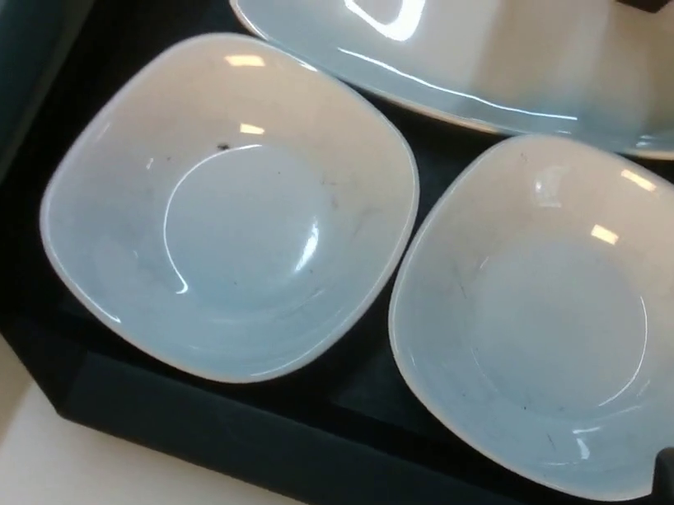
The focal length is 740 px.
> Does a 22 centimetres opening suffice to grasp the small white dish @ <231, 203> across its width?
yes
